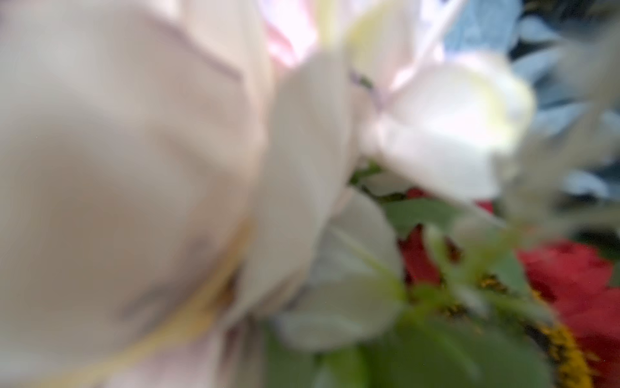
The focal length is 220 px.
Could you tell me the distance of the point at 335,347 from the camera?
0.078m

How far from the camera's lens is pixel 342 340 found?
3.10 inches

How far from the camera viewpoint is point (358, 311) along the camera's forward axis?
0.273 feet

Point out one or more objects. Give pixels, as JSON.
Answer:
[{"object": "red daisy", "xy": [577, 285]}]

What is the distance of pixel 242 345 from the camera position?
8.2cm

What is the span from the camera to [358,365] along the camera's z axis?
0.243ft

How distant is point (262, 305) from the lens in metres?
0.085

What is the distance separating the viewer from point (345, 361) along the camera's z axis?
7.5 centimetres

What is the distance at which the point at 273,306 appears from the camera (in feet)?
0.281
